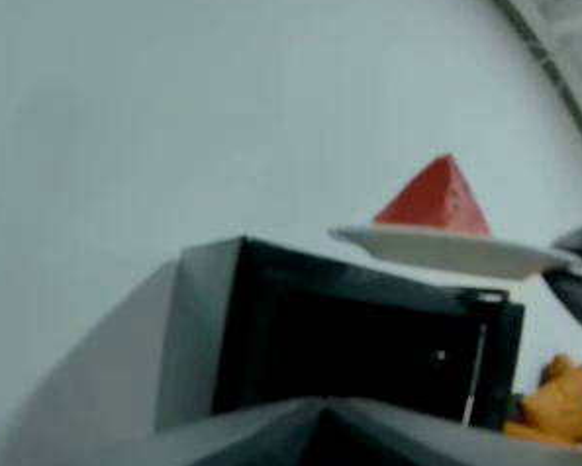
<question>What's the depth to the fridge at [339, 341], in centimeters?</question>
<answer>51.7 cm</answer>
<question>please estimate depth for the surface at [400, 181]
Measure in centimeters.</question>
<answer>78.2 cm</answer>
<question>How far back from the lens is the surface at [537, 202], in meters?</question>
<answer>1.235 m</answer>
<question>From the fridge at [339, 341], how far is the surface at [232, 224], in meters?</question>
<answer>0.306 m</answer>
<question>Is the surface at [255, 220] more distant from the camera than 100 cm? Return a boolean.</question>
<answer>false</answer>
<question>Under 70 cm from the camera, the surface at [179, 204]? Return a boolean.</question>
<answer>true</answer>
